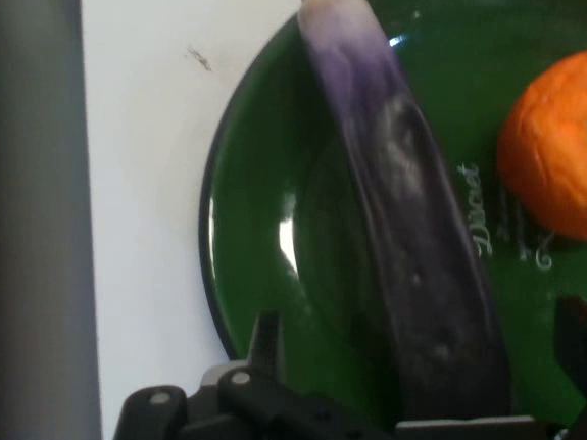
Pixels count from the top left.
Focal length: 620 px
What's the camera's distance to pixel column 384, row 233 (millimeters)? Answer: about 216 millimeters
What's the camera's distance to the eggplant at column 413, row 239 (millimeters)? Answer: about 214 millimeters
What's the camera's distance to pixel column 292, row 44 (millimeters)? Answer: about 253 millimeters
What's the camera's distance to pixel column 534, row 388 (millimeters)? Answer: about 237 millimeters
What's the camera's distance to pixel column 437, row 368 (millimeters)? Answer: about 209 millimeters
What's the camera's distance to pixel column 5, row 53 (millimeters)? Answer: about 533 millimeters
